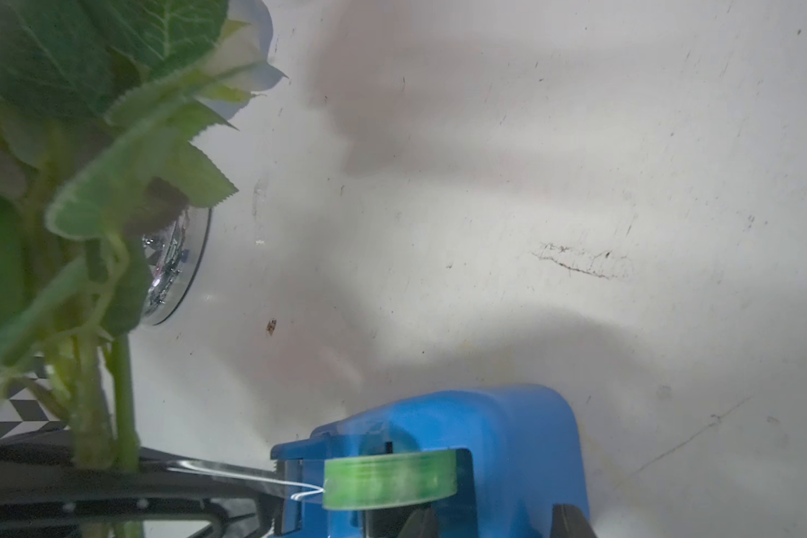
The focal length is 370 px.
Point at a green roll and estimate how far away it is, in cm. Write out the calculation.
Position in the image: (396, 479)
Edges: (323, 485), (456, 475)
Apparent size = √((456 - 323)² + (485 - 475)²) = 133 px
True size ≈ 3.3 cm
Depth = focal length · true size / apparent size = 370 · 3.3 / 133 = 9.2 cm
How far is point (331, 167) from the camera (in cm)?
22.7
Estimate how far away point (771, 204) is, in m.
0.113
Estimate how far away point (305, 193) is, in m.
0.235
